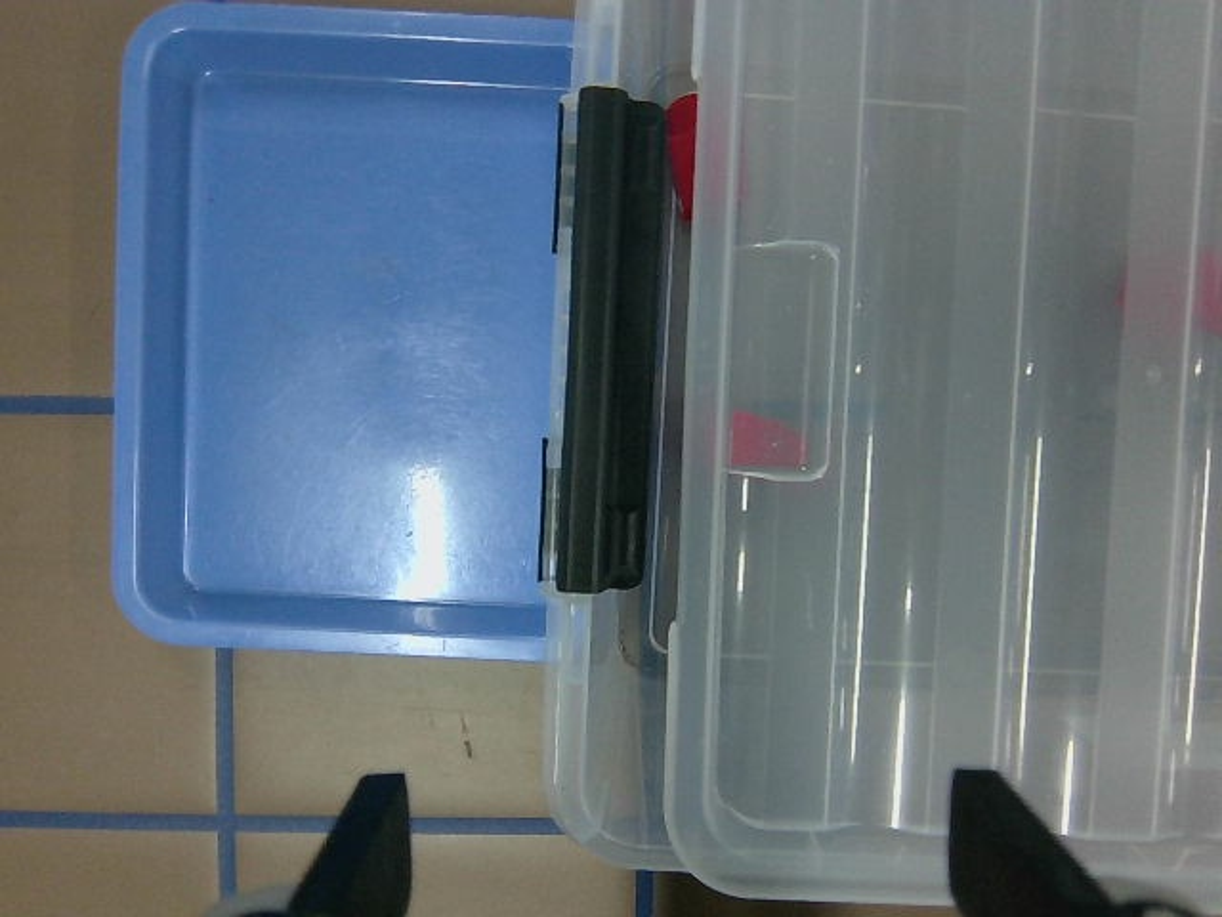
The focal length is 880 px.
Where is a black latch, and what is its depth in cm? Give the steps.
Position in the image: (621, 190)
Edge pixels: (598, 591), (625, 94)
Span in the image = √((625 − 598)² + (591 − 94)²) = 498 px
Physical span ≈ 17.8 cm
Distance from the camera = focal length × physical span ÷ span in the image = 880 × 17.8 ÷ 498 = 31.5 cm
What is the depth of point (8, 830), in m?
0.505
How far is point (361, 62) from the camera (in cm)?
47.1
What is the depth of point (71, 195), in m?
0.488
